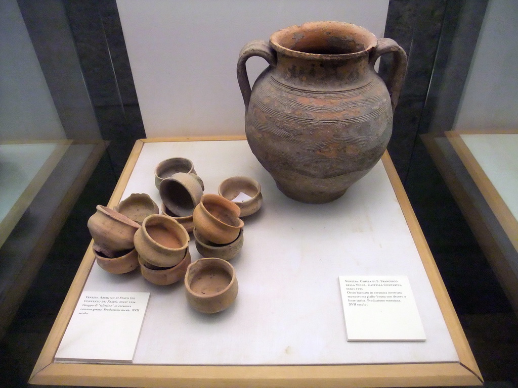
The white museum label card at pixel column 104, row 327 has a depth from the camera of 85 cm.
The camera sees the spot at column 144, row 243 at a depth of 85 cm.
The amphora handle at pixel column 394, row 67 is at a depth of 97 cm.
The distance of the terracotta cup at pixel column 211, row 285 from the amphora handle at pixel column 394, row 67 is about 49 cm.
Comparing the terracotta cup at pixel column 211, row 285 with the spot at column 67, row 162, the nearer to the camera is the terracotta cup at pixel column 211, row 285.
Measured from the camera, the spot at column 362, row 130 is 91 cm away.
